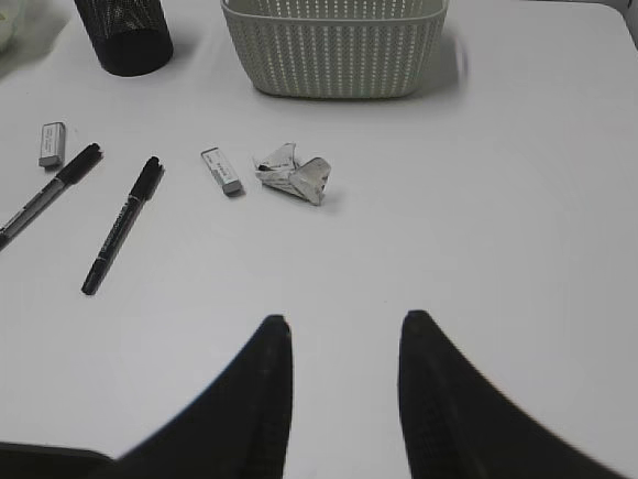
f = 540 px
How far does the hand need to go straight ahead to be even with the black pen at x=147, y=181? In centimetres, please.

34.3 centimetres or so.

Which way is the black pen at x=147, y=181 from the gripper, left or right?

Left, I think.

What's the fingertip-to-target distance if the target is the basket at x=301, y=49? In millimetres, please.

About 414 millimetres straight-line.

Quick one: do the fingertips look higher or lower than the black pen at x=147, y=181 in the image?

The fingertips are lower in the image.

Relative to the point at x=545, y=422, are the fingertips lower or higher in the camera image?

The fingertips are higher in the camera image.

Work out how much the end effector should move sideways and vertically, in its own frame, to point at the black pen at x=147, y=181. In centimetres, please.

The gripper should go 16.3 centimetres left and 6.7 centimetres down.

